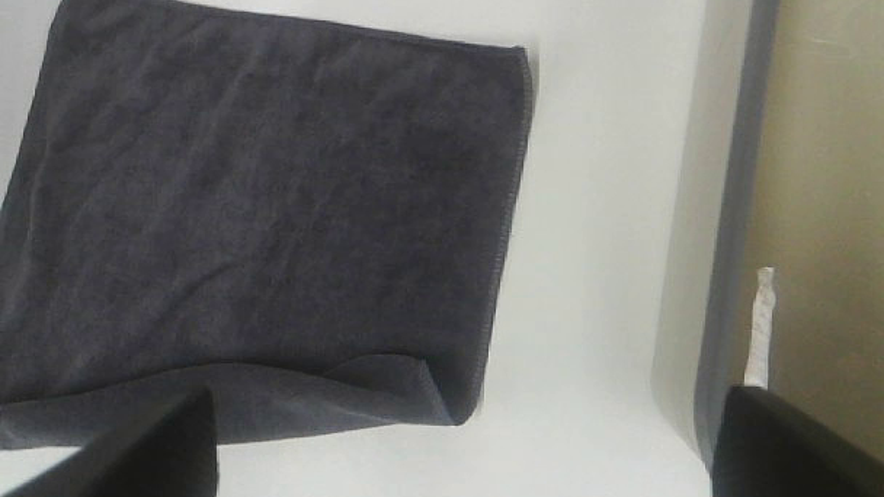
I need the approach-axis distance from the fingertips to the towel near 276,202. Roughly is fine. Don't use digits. thirty-six centimetres
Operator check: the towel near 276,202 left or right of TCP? left
